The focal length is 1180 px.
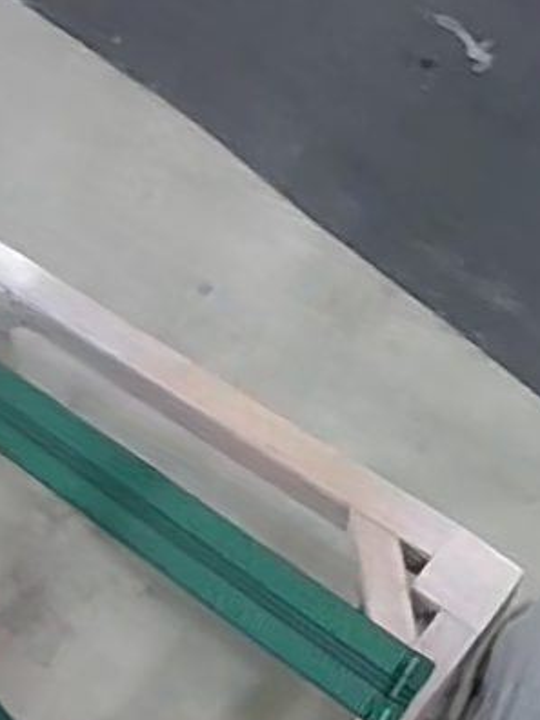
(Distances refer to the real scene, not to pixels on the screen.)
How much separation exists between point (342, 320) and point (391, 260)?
0.098 m

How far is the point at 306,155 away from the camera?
4.436 feet

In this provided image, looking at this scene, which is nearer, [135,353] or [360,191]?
[135,353]

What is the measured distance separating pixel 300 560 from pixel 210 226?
39.0 cm

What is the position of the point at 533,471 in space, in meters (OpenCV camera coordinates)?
(0.255, 0.108, 1.127)

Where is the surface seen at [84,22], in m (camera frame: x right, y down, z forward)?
(-0.224, -0.408, 1.445)

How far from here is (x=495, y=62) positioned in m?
1.381

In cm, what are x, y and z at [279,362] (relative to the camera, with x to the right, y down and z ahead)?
(1.0, 0.3, 120.2)

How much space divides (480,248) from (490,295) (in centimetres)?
6.6

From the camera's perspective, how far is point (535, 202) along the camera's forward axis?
1.307 metres

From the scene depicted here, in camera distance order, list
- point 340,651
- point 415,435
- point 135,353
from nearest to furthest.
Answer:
1. point 340,651
2. point 135,353
3. point 415,435

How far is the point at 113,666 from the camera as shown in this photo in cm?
105.6

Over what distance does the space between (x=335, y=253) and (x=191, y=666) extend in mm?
476

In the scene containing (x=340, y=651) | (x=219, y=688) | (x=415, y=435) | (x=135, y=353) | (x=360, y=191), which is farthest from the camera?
(x=360, y=191)

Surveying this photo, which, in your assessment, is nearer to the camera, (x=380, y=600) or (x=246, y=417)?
(x=380, y=600)

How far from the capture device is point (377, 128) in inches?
53.38

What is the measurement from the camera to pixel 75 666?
1063 mm

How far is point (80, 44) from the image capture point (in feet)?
4.700

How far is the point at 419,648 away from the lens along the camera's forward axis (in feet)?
2.061

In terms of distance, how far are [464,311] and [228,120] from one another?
14.95 inches

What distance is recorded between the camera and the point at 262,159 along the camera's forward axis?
1367 mm

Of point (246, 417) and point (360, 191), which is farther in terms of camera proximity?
point (360, 191)

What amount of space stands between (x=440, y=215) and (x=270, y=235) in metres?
0.190
